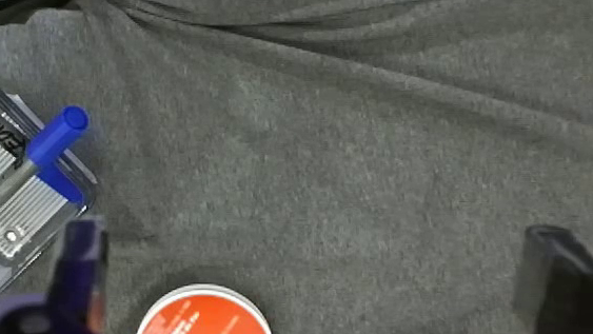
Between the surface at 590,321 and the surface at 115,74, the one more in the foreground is the surface at 590,321.
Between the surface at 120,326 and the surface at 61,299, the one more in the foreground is the surface at 61,299.
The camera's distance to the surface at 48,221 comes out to 0.522 meters.
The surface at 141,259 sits 0.552 meters from the camera.
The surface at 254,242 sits 0.559 meters from the camera.
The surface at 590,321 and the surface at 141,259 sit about 0.441 meters from each other.
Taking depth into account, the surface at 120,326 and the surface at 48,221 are 0.096 meters apart.
